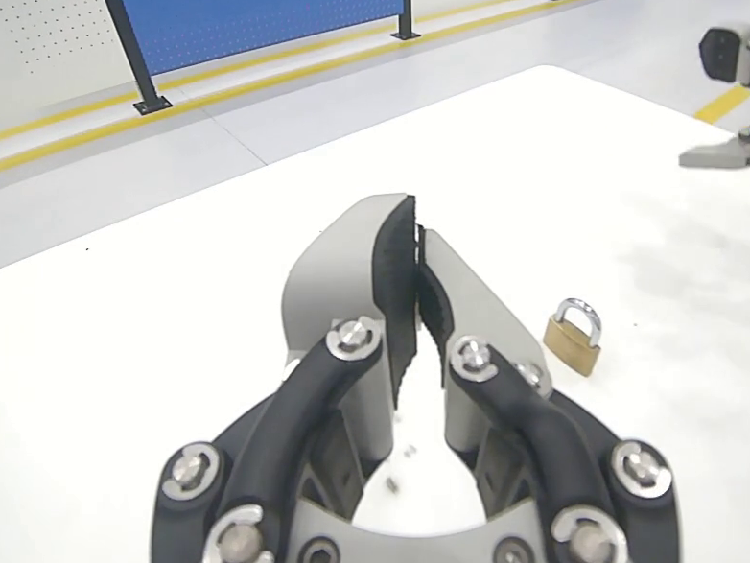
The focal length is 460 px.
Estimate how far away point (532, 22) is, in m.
2.952
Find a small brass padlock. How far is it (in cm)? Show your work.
Pixel: (565, 340)
Endpoints: (551, 316), (599, 349)
Apparent size = sqrt((599 - 551)**2 + (349 - 316)**2) = 58 px
True size ~ 4.3 cm
Distance from the camera = focal length * true size / apparent size = 460 * 4.3 / 58 = 34.1 cm
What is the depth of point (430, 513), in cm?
28.2
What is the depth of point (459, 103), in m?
0.709
